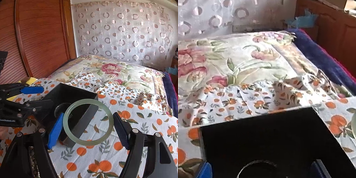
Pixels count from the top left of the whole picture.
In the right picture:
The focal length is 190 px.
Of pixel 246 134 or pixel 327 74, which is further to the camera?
pixel 327 74

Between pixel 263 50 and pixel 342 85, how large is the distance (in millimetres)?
496

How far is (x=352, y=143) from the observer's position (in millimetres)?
242

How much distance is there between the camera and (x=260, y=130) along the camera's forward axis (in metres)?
0.196

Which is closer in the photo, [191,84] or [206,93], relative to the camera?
[206,93]

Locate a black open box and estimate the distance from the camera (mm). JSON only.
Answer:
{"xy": [231, 152], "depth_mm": 197}

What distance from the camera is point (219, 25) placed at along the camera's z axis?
191.1 centimetres

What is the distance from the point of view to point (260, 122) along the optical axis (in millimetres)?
191

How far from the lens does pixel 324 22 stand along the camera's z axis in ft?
5.736

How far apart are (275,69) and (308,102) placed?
1.098 feet

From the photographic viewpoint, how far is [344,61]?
1.606 metres

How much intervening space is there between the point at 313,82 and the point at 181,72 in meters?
0.625

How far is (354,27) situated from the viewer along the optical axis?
1.422 metres

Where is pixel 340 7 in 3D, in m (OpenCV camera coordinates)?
(0.667, -0.772, 1.526)

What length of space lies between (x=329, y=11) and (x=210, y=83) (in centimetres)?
140.4

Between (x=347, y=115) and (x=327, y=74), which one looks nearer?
(x=347, y=115)

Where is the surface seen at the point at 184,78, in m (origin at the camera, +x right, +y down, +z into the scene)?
(-0.385, -0.060, 0.825)

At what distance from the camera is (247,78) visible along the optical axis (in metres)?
0.847
